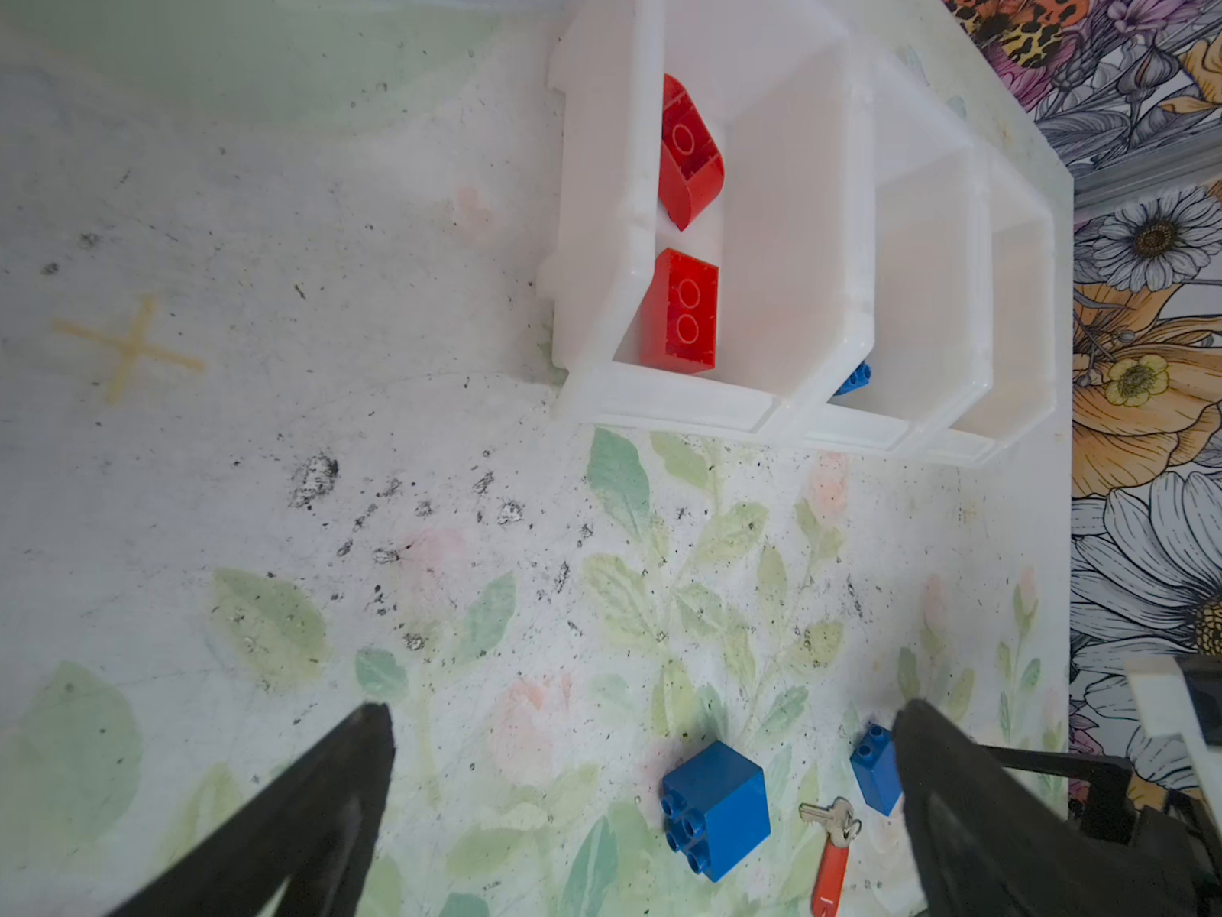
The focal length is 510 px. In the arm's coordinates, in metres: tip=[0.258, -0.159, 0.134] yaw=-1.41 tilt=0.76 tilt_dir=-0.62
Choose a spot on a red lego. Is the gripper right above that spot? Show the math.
Red lego: at (692, 170)
Spot straight below the gripper: (466, 594)
Gap right in the picture ≈ 0.104 m
Gap up in the picture ≈ 0.185 m
Picture right, in the arm's axes = (cos(yaw), sin(yaw)) = (cos(-1.41), sin(-1.41)) = (0.160, -0.987)
Picture up, in the arm's axes = (-sin(yaw), cos(yaw)) = (0.987, 0.160)
Move = gap right × picture right + gap up × picture up = 0.104 × (0.160, -0.987) + 0.185 × (0.987, 0.160) = (0.199, -0.073) m
Target = tip + move = (0.258, -0.159) + (0.199, -0.073) = (0.457, -0.232) m
Distance to move = √(0.199² + (-0.073)²) = 0.212 m
Lined up (within 0.02 m)? 0.212 ≥ 0.02, so no
